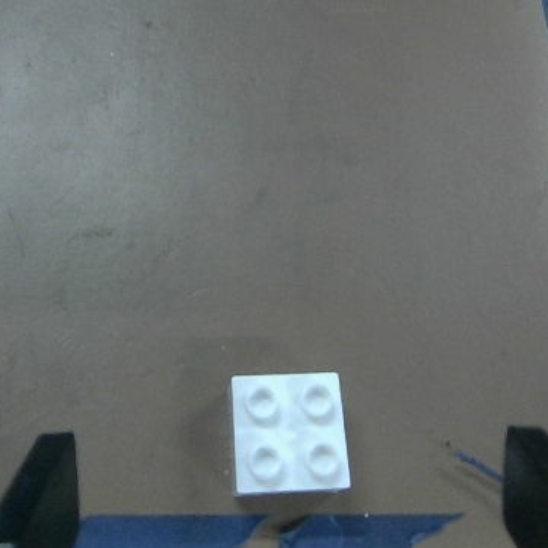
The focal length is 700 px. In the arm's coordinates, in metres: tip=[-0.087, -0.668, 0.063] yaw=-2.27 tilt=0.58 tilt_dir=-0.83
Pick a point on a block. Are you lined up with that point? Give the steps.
Block: pixel (286, 417)
Going straight down, the gripper lands at: (267, 465)
Gap right in the image ≈ 0.006 m
Gap up in the image ≈ 0.013 m
Image right, in the arm's axes = (cos(yaw), sin(yaw)) = (cos(-2.27), sin(-2.27)) = (-0.644, -0.765)
Image up, in the arm's axes = (-sin(yaw), cos(yaw)) = (0.765, -0.644)
Move = gap right × image right + gap up × image up = 0.006 × (-0.644, -0.765) + 0.013 × (0.765, -0.644) = (0.006, -0.013) m
Target = tip + move = (-0.087, -0.668) + (0.006, -0.013) = (-0.081, -0.681) m
Length of the move = √(0.006² + (-0.013)²) = 0.014 m
Lined up (within 0.02 m)? 0.014 < 0.02, so yes
